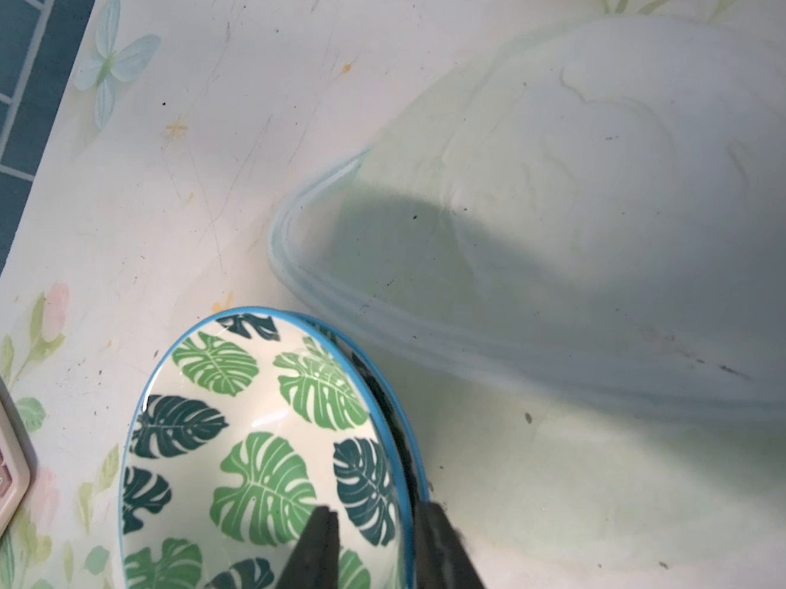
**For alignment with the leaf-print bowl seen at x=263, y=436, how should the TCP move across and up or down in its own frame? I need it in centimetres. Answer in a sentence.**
The sideways and vertical offset from the gripper's axis to the leaf-print bowl seen at x=263, y=436 is 4.4 cm to the left and 4.5 cm down.

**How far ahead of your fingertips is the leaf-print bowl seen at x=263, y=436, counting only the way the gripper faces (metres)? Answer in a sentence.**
The forward offset of the leaf-print bowl seen at x=263, y=436 from the gripper's fingertips along the gripper's axis is 0.067 m.

